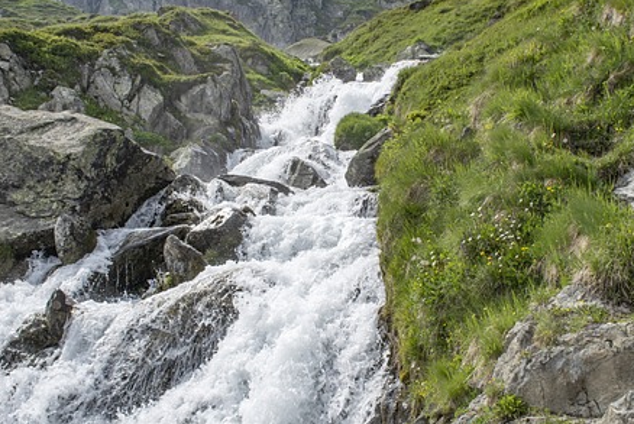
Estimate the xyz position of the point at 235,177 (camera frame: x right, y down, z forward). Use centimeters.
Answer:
(-414, -179, 2706)

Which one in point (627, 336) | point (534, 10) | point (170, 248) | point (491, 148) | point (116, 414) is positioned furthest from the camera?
point (534, 10)

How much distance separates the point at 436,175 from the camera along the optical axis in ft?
40.8

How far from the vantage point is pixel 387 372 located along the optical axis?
34.8 ft

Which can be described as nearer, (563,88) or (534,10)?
(563,88)

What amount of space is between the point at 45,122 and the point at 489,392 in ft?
75.7

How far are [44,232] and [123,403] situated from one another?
10445 millimetres

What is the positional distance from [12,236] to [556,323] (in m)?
20.4

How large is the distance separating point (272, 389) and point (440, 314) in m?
4.26

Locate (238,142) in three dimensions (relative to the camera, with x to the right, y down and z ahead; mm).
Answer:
(-6305, -5646, 42634)

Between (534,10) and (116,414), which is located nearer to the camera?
(116,414)

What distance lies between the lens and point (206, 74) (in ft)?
147

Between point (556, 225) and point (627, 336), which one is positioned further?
point (556, 225)

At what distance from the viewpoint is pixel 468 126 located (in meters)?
14.0

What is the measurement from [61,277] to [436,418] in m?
16.2

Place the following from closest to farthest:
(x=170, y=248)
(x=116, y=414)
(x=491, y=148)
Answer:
(x=491, y=148)
(x=116, y=414)
(x=170, y=248)

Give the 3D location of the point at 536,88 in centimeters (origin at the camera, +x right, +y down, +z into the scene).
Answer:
(574, -322, 1311)

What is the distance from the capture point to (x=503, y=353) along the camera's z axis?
23.1 feet

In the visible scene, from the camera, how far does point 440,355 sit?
28.7 ft

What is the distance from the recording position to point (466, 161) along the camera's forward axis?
12391mm

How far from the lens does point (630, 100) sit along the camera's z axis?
9.61 metres

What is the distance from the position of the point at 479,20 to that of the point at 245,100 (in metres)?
24.9

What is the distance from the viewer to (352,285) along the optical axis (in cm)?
1344
